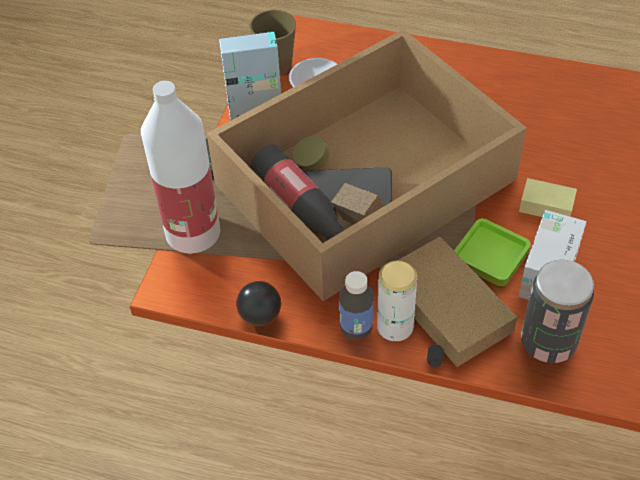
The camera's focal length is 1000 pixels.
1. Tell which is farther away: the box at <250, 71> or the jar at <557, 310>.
the box
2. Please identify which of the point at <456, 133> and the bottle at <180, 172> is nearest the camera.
the bottle at <180, 172>
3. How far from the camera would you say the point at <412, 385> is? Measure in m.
~2.47 metres
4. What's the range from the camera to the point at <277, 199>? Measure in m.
~1.49 metres
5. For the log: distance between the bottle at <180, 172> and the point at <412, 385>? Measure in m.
~1.21 metres
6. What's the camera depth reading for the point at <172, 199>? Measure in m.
~1.48 metres
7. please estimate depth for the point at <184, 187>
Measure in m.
~1.46 metres
